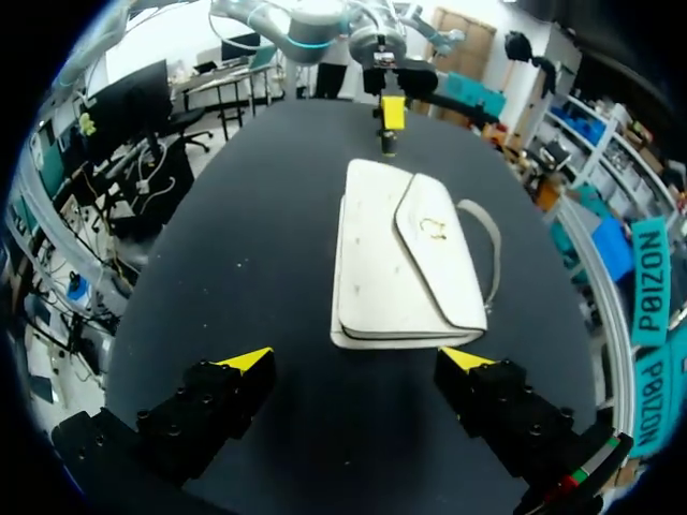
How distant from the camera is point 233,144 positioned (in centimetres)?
36.3

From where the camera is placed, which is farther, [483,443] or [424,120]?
[424,120]

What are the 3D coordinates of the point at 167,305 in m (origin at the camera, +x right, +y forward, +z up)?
(-0.198, 0.178, -0.040)

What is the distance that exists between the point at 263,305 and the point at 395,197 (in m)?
0.169

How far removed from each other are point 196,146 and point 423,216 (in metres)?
2.606

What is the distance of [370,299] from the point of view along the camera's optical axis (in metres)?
0.158

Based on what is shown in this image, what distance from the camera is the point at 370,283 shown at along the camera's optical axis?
16.5 centimetres

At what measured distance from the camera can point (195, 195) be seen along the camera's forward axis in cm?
27.0

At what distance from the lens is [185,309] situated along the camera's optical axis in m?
0.181

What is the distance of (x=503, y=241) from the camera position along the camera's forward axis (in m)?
0.302

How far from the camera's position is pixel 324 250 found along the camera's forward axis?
24.4cm

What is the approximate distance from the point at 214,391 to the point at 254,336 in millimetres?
132

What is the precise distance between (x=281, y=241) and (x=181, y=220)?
0.526 feet

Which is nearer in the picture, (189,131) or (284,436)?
(284,436)

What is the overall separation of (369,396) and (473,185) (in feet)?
1.325

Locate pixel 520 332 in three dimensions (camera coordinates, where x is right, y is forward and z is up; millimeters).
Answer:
(203, 219, -80)

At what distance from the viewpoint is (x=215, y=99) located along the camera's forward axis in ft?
7.275

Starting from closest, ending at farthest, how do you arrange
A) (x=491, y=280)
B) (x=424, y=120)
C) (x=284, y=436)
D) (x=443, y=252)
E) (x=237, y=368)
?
(x=237, y=368), (x=284, y=436), (x=443, y=252), (x=491, y=280), (x=424, y=120)

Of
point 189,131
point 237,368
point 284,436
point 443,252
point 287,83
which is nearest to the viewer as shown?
point 237,368

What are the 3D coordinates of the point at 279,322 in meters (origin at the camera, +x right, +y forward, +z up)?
(-0.068, 0.194, -0.050)

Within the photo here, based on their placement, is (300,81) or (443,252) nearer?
(443,252)

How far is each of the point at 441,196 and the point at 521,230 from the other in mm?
222

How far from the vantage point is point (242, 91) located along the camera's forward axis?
213.6 centimetres
